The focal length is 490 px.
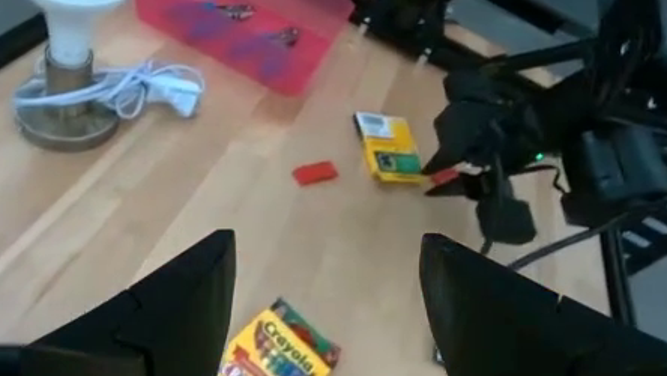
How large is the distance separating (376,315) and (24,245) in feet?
1.018

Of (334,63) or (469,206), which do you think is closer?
(469,206)

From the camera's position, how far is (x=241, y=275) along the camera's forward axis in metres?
0.430

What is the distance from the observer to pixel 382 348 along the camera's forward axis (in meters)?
0.445

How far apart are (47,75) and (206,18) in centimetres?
21.6

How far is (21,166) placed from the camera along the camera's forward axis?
15.97 inches

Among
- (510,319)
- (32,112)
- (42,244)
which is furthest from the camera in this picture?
(32,112)

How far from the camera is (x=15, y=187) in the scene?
39.2 centimetres

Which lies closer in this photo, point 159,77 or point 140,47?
point 159,77

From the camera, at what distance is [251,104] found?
57.5cm

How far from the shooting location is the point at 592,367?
6.0 cm

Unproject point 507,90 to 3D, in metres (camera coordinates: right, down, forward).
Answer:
(0.276, -0.157, 0.809)

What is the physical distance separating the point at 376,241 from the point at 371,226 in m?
0.019

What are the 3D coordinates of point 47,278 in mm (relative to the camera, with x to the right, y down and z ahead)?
(-223, 71, 359)

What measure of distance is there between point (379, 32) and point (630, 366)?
0.773 metres

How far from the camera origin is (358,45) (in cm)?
75.5

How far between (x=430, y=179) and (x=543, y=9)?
0.608 metres

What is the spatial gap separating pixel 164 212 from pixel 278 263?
0.381 ft

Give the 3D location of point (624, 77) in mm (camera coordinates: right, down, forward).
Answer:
(217, -84, 386)

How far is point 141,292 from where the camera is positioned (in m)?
0.072

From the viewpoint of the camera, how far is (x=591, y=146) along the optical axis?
1.351 ft

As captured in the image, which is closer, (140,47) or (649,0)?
(649,0)

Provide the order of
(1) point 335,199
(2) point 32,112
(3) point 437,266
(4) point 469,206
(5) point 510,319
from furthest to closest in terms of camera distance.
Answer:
(4) point 469,206 → (1) point 335,199 → (2) point 32,112 → (3) point 437,266 → (5) point 510,319
